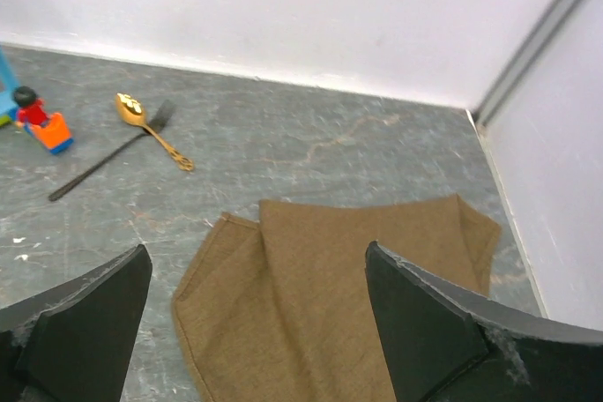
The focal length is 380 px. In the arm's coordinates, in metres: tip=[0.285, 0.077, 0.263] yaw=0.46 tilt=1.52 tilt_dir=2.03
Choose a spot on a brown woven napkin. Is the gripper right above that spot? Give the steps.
Brown woven napkin: pixel (271, 308)
Spot straight below the gripper: (234, 390)
Error right in the picture ≈ 0.035 m
Error up in the picture ≈ 0.081 m
Picture right, in the arm's axes = (cos(yaw), sin(yaw)) = (cos(0.46), sin(0.46)) = (0.896, 0.444)
Picture up, in the arm's axes = (-sin(yaw), cos(yaw)) = (-0.444, 0.896)
Move = error right × picture right + error up × picture up = 0.035 × (0.896, 0.444) + 0.081 × (-0.444, 0.896) = (-0.005, 0.088) m
New position = tip + move = (0.285, 0.077) + (-0.005, 0.088) = (0.280, 0.165) m
Length of the move = √((-0.005)² + 0.088²) = 0.088 m
Lined up (within 0.02 m)? 0.088 ≥ 0.02, so no
